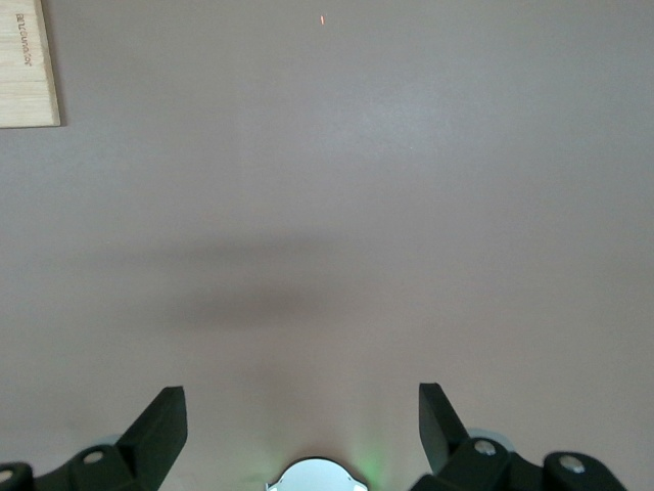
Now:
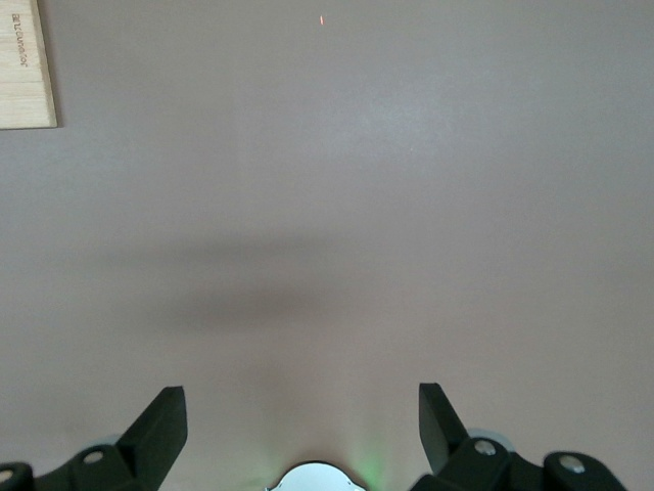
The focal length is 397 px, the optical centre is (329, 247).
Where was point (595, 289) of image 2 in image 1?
[593, 287]
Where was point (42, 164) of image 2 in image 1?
[45, 162]
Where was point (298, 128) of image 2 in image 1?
[299, 127]
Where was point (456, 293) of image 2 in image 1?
[455, 290]
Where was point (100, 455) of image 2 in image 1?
on the gripper
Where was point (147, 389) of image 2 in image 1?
[149, 385]
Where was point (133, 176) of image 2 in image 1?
[135, 174]
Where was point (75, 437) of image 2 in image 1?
[77, 433]
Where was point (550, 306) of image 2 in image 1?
[548, 303]
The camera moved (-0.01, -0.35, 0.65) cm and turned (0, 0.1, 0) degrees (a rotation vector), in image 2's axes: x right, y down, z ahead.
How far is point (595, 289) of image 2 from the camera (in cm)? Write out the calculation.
Same point in image 1: (593, 287)
Lens distortion: small
Corrected for the turn = (593, 287) rotated by (0, -0.1, 0) degrees = (592, 287)
Parallax in x = 592 - 595 = -3 px, too small to triangulate
Depth by eye ≈ 65.0 cm
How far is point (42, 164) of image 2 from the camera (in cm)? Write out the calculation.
Same point in image 1: (45, 162)
Lens distortion: small
Corrected for the turn = (45, 162) rotated by (0, -0.1, 0) degrees = (44, 162)
Parallax in x = 44 - 42 = 2 px, too small to triangulate
Depth by eye ≈ 62.4 cm
